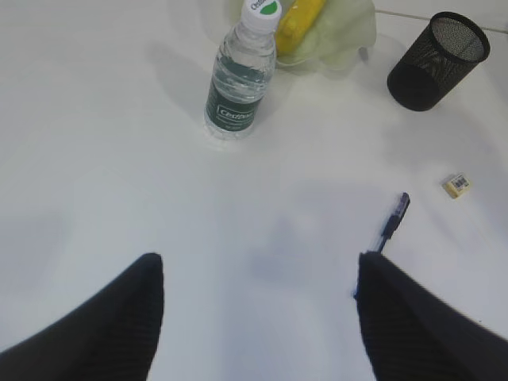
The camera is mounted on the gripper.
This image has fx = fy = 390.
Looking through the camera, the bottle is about 36 centimetres away.
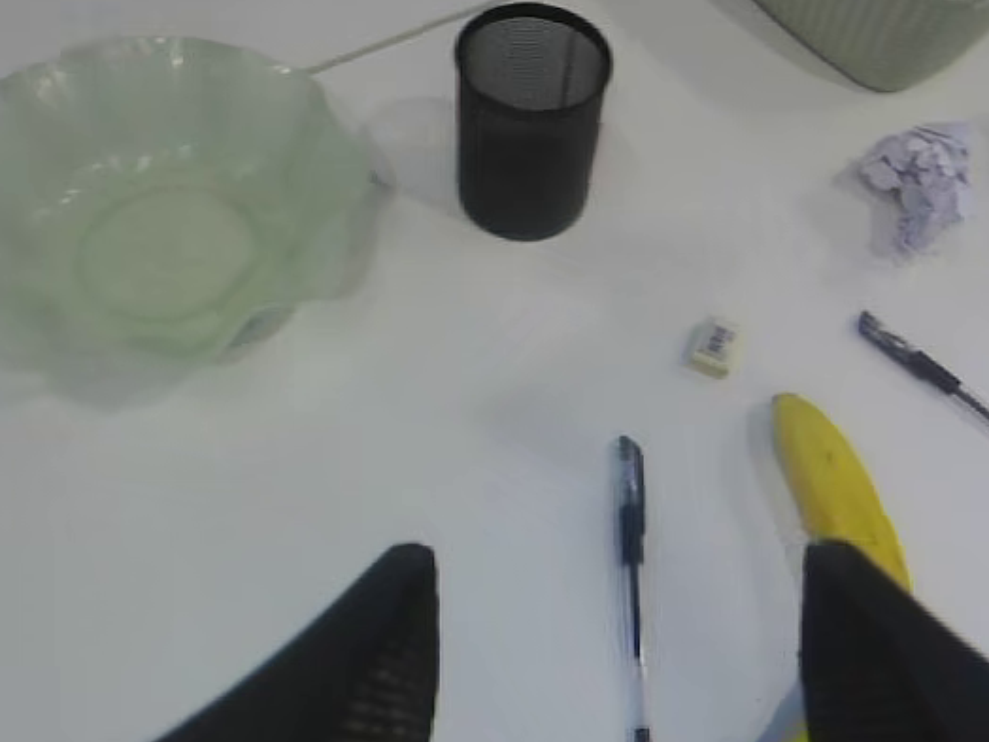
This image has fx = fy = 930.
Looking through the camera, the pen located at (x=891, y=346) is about 53 centimetres away.
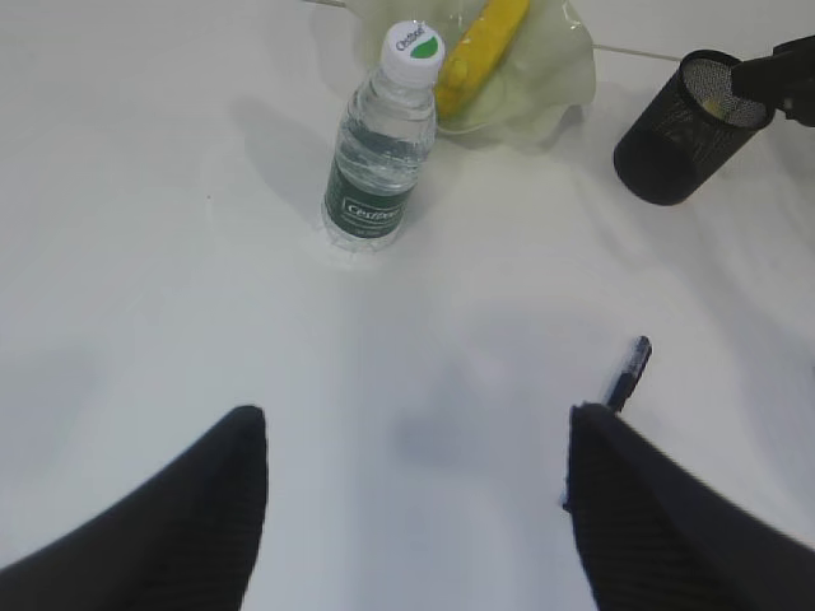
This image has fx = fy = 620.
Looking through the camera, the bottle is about 36 centimetres away.
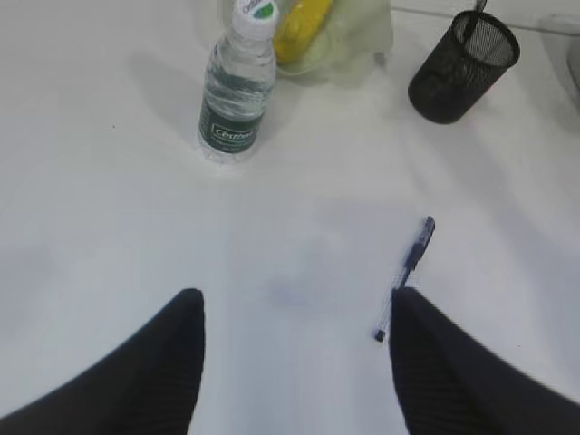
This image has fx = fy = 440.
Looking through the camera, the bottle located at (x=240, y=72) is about 35 centimetres away.
